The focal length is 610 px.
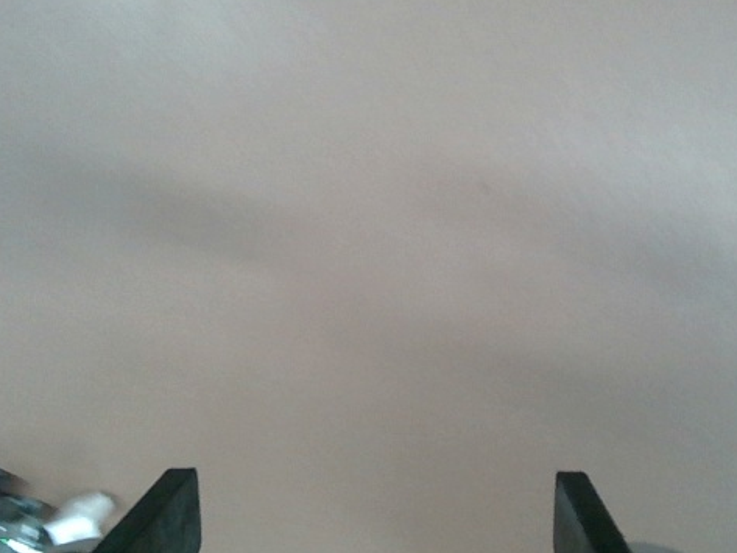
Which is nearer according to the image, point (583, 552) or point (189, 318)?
point (583, 552)

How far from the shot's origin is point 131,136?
333 mm

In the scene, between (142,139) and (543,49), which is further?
(142,139)

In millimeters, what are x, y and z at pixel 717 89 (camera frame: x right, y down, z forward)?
(188, -101, 310)

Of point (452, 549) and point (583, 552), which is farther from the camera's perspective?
point (452, 549)

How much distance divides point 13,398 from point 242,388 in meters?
0.139

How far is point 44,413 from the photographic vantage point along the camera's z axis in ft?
1.257

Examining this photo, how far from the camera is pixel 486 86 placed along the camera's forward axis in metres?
0.316

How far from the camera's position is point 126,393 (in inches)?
14.83

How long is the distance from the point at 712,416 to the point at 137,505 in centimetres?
35.4

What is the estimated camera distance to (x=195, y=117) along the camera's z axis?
329mm

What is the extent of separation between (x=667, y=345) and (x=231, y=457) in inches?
10.95

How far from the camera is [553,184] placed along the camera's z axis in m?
0.328

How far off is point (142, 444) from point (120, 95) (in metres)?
0.209

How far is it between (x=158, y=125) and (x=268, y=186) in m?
0.066

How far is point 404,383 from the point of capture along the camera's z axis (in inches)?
14.42

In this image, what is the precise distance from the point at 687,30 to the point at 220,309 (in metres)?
0.298

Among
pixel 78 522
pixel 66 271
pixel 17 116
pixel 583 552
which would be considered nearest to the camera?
pixel 583 552

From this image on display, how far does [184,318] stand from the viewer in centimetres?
36.1

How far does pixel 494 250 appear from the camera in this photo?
1.116 feet

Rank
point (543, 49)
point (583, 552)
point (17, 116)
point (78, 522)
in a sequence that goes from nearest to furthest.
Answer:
point (583, 552), point (543, 49), point (17, 116), point (78, 522)

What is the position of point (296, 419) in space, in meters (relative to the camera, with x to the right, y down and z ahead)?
(-0.043, 0.088, 0.376)

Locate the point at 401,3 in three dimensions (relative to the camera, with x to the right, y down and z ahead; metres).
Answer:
(0.017, -0.139, 0.307)
